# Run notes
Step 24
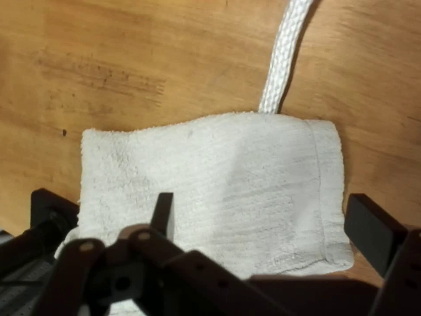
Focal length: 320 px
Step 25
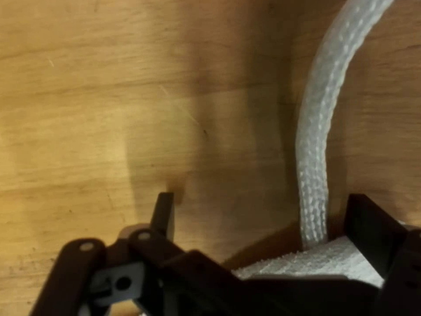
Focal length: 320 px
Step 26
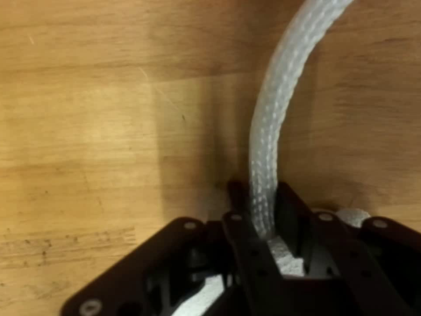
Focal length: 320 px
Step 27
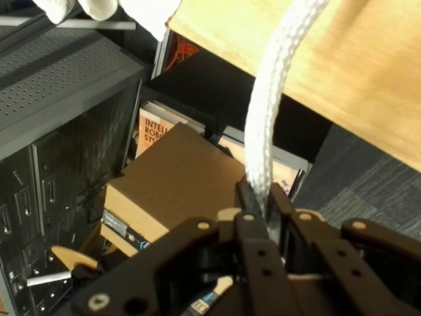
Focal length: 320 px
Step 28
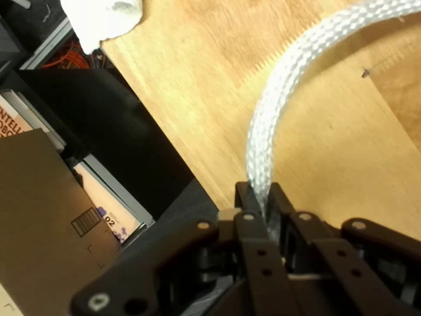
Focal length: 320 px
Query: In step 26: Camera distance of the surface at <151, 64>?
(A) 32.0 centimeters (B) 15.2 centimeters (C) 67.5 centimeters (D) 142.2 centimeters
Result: (B)
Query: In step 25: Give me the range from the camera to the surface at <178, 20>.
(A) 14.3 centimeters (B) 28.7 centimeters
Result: (A)
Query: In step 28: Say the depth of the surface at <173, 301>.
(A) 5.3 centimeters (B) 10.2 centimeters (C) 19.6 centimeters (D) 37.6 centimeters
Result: (B)
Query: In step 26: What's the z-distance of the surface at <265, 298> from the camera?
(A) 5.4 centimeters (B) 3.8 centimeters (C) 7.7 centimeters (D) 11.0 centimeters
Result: (C)
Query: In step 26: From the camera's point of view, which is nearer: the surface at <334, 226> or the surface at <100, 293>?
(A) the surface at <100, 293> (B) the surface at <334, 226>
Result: (A)
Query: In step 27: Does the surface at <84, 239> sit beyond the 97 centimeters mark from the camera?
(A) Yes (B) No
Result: (A)
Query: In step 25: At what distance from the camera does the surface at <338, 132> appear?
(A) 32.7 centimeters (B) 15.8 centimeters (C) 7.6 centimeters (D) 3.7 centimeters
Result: (B)
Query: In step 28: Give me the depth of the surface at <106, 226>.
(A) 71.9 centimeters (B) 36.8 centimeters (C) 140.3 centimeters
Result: (A)
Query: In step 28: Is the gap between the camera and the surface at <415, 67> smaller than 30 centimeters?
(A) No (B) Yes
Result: (B)
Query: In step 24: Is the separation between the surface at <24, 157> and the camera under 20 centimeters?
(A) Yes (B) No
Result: (B)
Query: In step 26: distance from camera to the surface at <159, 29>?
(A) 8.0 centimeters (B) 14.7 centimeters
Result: (B)
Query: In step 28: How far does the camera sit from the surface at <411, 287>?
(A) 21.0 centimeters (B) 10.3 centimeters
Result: (B)
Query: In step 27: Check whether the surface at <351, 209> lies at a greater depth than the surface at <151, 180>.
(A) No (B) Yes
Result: (B)
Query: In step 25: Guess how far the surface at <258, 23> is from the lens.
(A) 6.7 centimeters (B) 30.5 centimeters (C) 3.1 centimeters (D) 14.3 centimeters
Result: (D)
